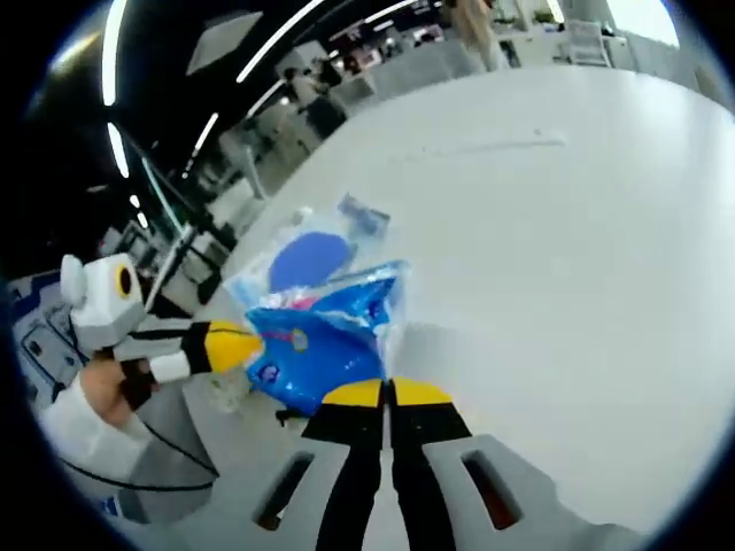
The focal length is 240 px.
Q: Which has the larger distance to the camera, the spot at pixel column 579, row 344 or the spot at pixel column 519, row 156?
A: the spot at pixel column 519, row 156
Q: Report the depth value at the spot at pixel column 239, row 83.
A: 2.827 m
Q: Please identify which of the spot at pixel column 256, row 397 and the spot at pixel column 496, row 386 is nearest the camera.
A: the spot at pixel column 496, row 386
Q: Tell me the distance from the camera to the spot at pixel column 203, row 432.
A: 0.238 m
